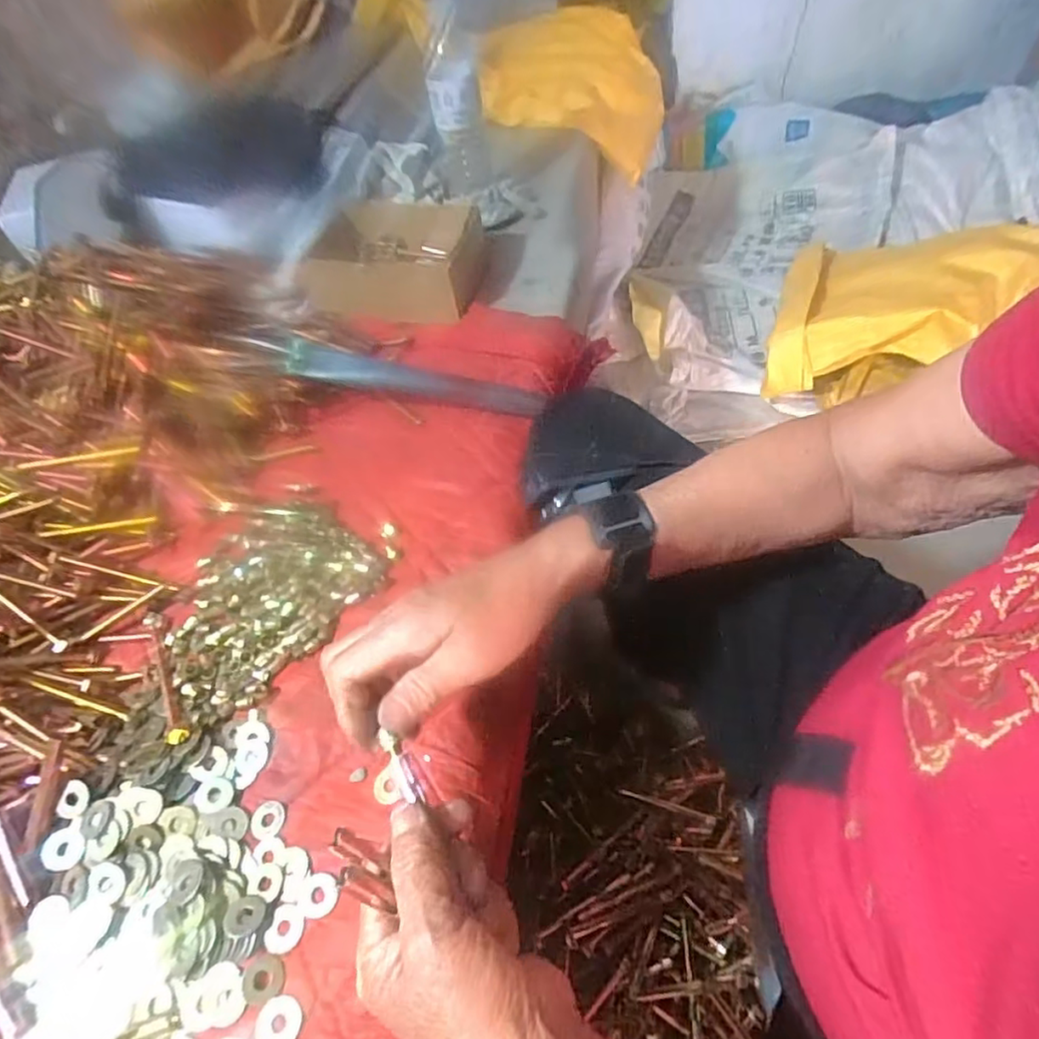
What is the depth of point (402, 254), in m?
0.683
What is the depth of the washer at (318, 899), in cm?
34.7
